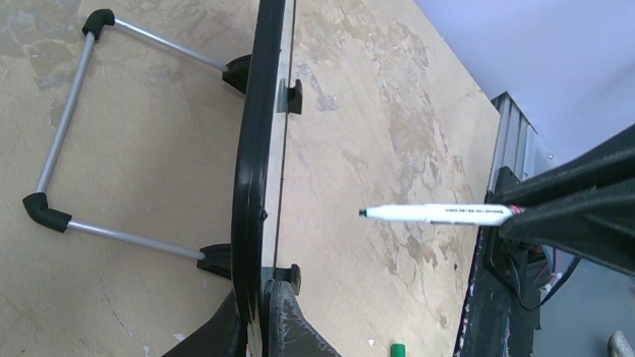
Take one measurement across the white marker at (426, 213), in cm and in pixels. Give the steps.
Actual size ≈ 7.9 cm
Edge pixels: (359, 213), (515, 215)
Size in pixels = √((515 - 359)² + (215 - 213)²) = 156 px
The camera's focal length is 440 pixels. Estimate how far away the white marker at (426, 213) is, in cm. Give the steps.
Depth = focal length × actual size / size in pixels = 440 × 7.9 / 156 = 22.3 cm
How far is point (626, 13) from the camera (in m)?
0.610
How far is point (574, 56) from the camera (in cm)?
67.0
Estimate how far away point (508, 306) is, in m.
0.497
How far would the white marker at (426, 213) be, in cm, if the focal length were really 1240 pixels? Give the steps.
Depth = focal length × actual size / size in pixels = 1240 × 7.9 / 156 = 62.8 cm
